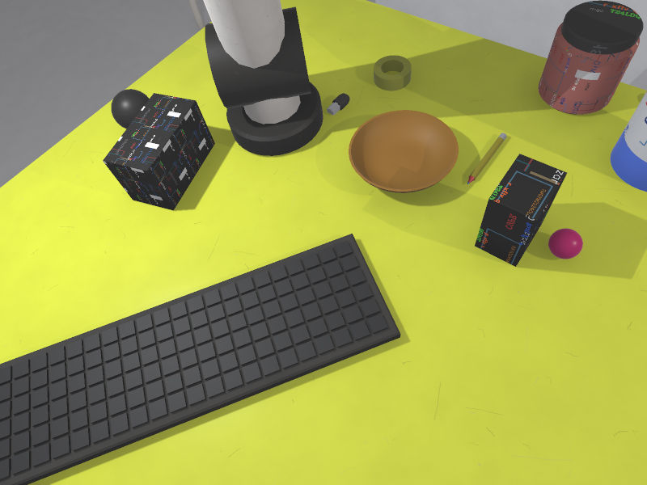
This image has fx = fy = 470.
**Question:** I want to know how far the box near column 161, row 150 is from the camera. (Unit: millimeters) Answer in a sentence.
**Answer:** It's 547 mm away.

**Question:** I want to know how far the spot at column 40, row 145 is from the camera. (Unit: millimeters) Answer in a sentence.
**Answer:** It's 1718 mm away.

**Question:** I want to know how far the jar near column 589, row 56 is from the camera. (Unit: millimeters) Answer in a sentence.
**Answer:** It's 532 mm away.

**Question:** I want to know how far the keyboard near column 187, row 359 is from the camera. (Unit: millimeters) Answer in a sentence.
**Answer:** It's 473 mm away.

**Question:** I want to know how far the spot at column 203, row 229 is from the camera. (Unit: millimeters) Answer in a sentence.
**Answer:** It's 577 mm away.

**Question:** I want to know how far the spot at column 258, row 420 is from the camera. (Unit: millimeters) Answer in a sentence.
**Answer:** It's 450 mm away.

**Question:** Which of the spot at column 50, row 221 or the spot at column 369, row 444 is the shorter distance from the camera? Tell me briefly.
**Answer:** the spot at column 369, row 444

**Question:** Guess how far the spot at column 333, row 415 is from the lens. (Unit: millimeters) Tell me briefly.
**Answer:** Roughly 445 mm from the viewpoint.

